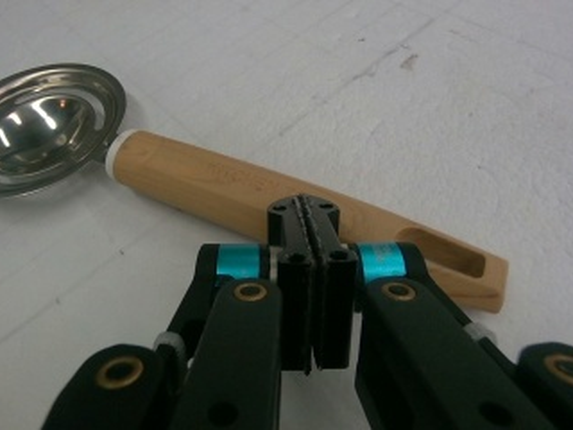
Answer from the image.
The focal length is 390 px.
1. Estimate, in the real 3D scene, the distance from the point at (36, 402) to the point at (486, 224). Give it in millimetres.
around 133 mm
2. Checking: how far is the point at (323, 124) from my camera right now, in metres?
around 0.144 m
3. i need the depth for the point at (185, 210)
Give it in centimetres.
around 12.5 cm
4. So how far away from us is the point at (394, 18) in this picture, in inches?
around 6.9 in
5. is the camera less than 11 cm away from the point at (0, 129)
no
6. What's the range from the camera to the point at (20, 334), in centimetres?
around 10.8 cm
